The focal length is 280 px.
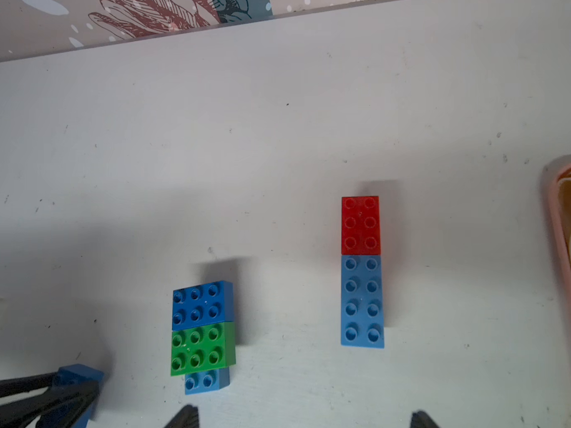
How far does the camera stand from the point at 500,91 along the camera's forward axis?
0.275 meters

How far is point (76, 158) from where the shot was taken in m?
0.405

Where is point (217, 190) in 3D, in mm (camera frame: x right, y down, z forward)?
(-76, -25, 327)

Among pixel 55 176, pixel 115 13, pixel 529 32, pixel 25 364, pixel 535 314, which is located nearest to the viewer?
pixel 535 314

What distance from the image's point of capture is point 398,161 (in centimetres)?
28.0

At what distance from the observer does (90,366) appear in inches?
11.71

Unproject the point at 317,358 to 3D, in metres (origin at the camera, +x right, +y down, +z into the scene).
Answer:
(0.028, 0.116, 0.242)

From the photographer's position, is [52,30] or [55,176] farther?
[52,30]

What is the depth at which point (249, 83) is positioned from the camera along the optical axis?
0.369m

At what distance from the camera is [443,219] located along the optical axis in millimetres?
250

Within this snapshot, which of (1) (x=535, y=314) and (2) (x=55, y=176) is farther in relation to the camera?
(2) (x=55, y=176)

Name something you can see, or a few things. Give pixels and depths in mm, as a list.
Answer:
- blue brick [202, 307]: 245 mm
- green brick [202, 349]: 234 mm

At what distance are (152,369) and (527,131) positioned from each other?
0.421 meters

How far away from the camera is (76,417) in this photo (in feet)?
0.821

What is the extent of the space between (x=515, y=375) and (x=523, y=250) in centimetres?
9.3

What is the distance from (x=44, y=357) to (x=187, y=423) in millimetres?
335

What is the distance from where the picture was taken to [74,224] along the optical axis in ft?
1.199

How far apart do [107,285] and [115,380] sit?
0.091 m
